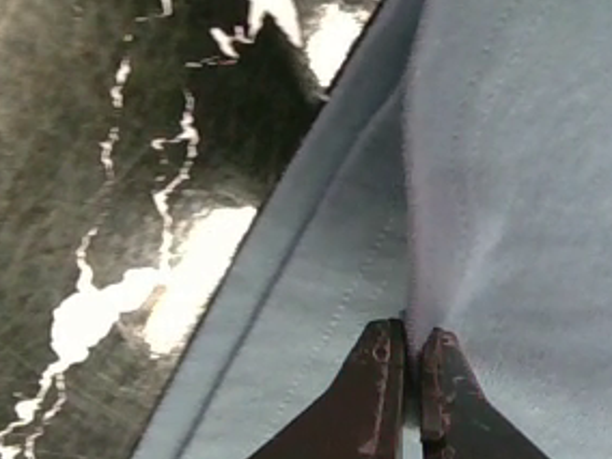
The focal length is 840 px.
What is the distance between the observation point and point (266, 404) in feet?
0.617

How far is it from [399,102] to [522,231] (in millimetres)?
41

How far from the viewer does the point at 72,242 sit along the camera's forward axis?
16.5cm

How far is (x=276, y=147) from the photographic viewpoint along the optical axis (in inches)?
6.36

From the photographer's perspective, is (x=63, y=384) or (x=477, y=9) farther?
(x=63, y=384)

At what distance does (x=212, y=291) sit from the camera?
6.87 inches

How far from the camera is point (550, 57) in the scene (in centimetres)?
15.6

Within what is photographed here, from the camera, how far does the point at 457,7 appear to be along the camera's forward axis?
149 millimetres

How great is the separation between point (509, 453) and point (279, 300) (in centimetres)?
9.6

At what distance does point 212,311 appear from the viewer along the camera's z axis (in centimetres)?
17.7

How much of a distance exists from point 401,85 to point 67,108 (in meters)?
0.060

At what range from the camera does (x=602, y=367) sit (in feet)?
0.644

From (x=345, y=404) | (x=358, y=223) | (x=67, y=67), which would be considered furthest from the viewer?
(x=358, y=223)

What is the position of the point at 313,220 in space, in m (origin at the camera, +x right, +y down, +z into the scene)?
(0.002, -0.002, 0.170)

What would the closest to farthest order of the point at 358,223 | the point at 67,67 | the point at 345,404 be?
the point at 345,404
the point at 67,67
the point at 358,223

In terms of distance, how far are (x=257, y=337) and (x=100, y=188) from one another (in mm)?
45

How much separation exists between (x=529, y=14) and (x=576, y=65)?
0.015 metres

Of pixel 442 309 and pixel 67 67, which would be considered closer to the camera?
pixel 67 67

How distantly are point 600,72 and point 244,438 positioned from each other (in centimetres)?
11.0

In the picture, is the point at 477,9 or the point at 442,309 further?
the point at 442,309

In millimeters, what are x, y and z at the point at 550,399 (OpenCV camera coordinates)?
(60, 42, 199)

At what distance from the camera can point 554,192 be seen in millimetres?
171

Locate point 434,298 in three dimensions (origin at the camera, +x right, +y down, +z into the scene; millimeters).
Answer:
(26, 14, 169)
